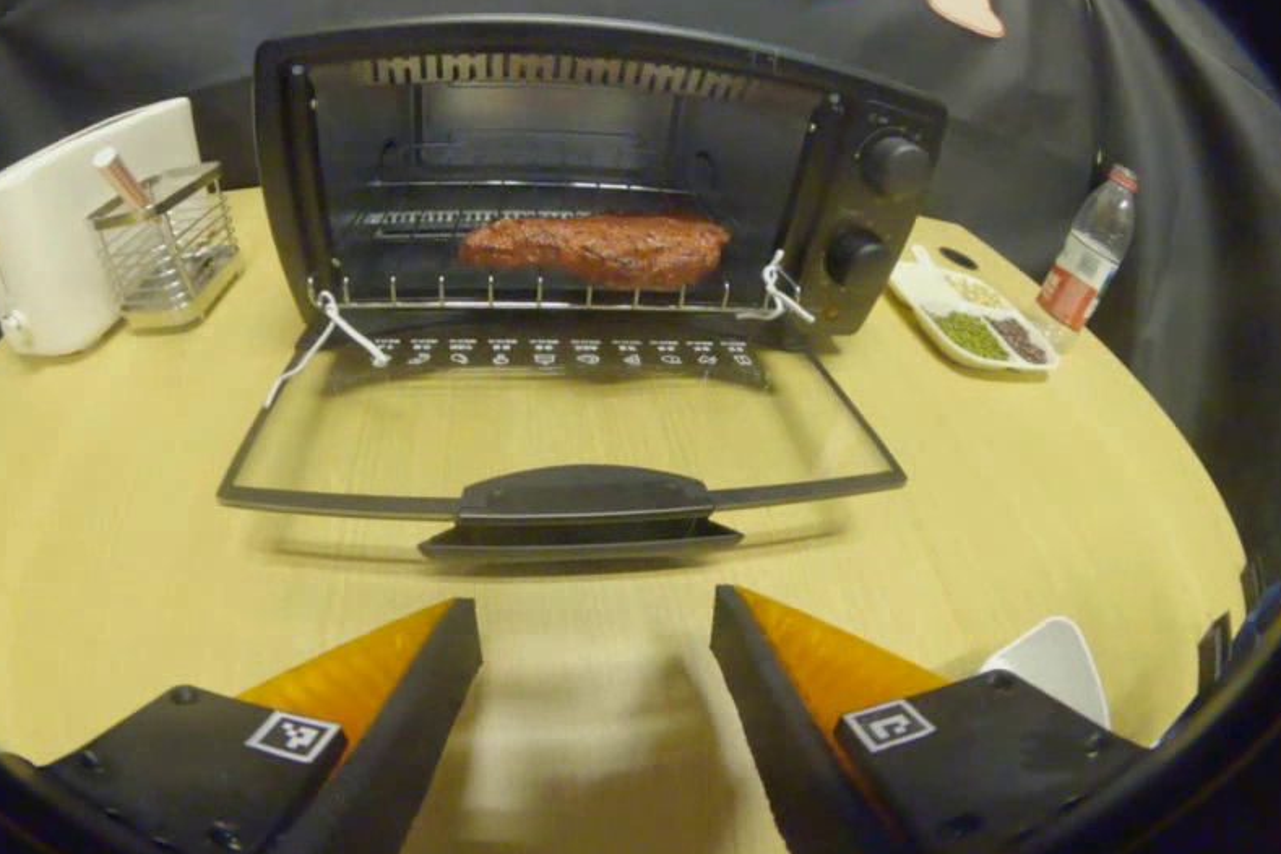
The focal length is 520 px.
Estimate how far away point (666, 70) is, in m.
0.199
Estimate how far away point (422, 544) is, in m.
0.174
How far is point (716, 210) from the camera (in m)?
0.368
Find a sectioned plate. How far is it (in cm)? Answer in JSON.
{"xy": [927, 291], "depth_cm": 39.2}
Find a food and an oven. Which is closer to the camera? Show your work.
Food: at (611, 250), depth ≈ 22.8 cm
Oven: at (588, 161), depth ≈ 41.1 cm
Comparison: 22.8 < 41.1
Answer: food
